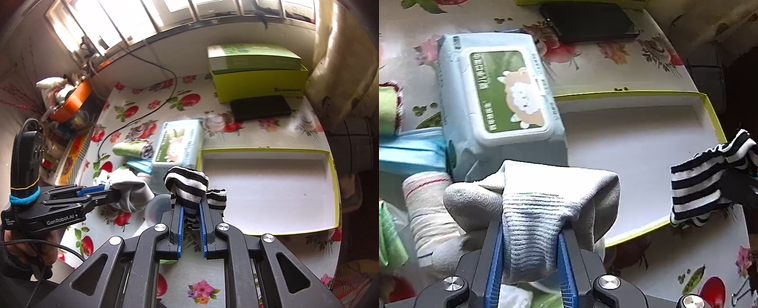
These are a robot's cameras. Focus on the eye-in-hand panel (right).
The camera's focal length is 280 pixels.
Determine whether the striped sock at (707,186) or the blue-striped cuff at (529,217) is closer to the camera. blue-striped cuff
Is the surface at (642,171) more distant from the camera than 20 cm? Yep.
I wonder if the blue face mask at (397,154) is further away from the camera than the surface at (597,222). Yep.
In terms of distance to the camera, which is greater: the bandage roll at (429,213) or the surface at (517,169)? bandage roll at (429,213)
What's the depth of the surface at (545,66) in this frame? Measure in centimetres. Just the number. 33.0
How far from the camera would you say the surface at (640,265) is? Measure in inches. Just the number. 11.3
